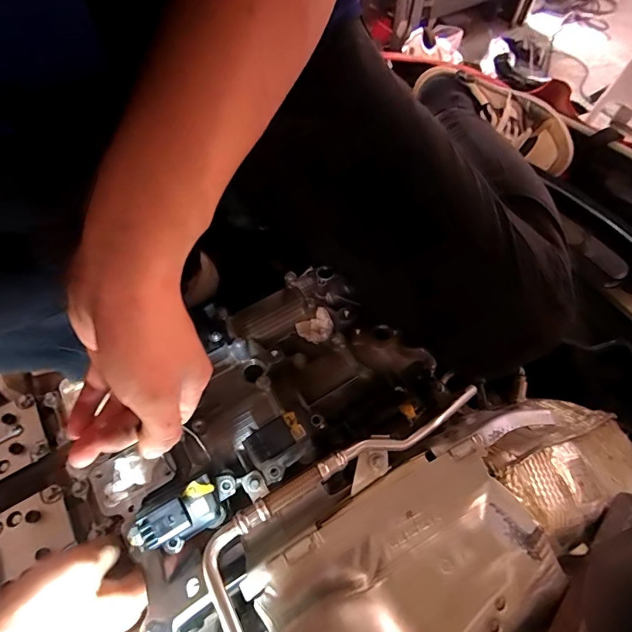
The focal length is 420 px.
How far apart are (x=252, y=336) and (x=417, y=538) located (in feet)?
0.829

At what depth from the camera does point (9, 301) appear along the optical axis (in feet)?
0.735

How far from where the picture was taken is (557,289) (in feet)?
1.097

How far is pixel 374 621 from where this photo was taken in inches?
10.54

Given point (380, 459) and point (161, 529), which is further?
point (380, 459)

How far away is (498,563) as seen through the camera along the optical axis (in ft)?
0.981

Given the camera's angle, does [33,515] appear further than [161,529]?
Yes

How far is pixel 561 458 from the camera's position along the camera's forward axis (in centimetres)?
38.6

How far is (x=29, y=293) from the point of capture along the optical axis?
23.4cm

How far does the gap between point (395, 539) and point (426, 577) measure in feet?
0.099

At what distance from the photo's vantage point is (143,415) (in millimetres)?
222

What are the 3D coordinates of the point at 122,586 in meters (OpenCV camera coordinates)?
(-0.135, 0.189, 0.291)

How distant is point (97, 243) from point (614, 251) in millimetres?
604

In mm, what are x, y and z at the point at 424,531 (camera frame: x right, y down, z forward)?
(80, 159, 308)

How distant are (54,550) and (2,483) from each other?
0.085m

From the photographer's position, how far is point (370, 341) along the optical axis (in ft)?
1.476

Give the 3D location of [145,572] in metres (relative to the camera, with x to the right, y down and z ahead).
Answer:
(-0.128, 0.193, 0.315)

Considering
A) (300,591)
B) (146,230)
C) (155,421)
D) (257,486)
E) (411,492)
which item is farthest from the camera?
(257,486)

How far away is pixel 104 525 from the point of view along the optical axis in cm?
35.2

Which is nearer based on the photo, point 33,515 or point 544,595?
point 544,595

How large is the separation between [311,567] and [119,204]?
26.6cm

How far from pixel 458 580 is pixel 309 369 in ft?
0.726

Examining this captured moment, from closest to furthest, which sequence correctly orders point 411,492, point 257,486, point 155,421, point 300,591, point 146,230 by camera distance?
point 146,230 < point 155,421 < point 300,591 < point 411,492 < point 257,486
